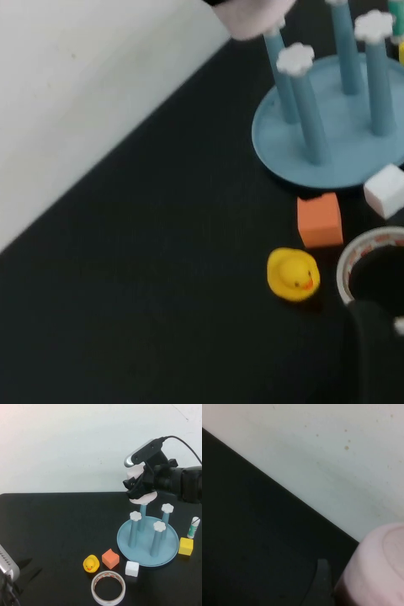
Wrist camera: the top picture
What distance is the point at [396, 145] from the camera at (cm)?
=> 53.3
Please give distance of the point at [308, 252] from the point at [194, 148]. In cm, please.
=> 20.9
Estimate, in the real 3D scene, the distance from the point at [97, 135] to the point at [332, 46]. In cm, please.
=> 32.1
I want the one farther from the camera, the point at [332, 46] or the point at [395, 352].
=> point at [332, 46]
